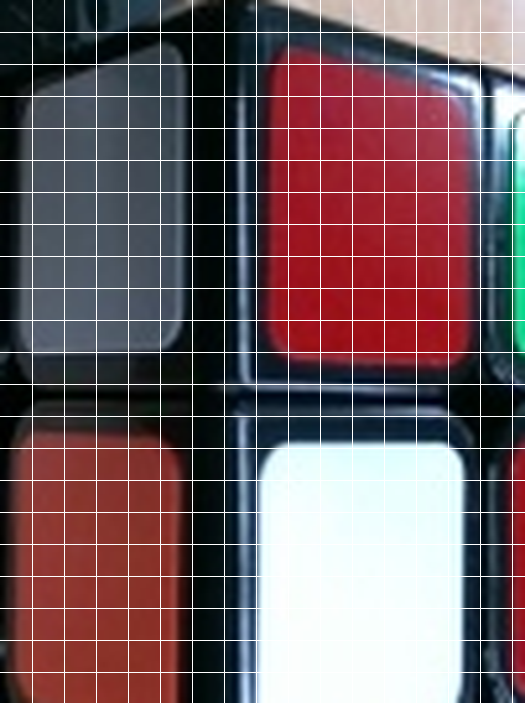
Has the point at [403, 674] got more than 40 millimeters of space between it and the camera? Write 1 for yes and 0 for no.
1
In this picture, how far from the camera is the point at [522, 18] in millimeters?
372 millimeters
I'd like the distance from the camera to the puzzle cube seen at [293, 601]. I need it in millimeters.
64 millimeters
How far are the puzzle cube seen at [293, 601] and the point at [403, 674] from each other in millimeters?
10 millimeters
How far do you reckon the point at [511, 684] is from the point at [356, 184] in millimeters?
35 millimeters
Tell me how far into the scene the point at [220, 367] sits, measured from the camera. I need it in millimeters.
63 millimeters
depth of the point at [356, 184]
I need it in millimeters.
67 millimeters
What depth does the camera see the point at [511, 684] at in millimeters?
75 millimeters
